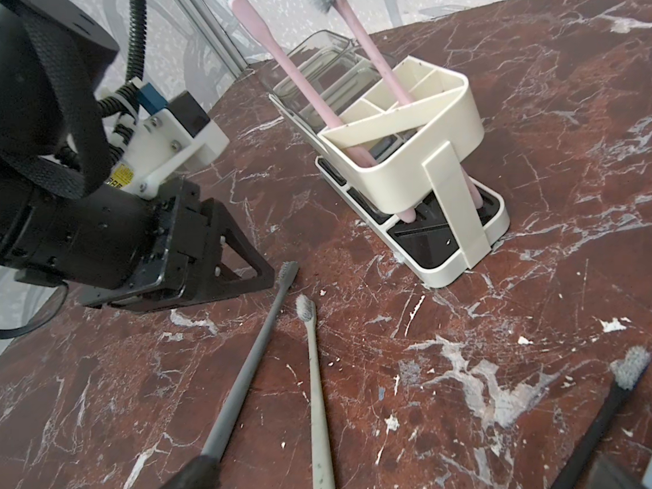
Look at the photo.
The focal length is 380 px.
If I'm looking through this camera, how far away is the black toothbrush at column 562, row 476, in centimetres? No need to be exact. 17
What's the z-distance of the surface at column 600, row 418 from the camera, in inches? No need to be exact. 7
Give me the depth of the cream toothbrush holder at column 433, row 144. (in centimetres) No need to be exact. 21
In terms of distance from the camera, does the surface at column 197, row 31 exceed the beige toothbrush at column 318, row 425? Yes
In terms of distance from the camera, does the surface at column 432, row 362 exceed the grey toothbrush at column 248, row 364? No
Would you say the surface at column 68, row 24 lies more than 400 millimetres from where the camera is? No
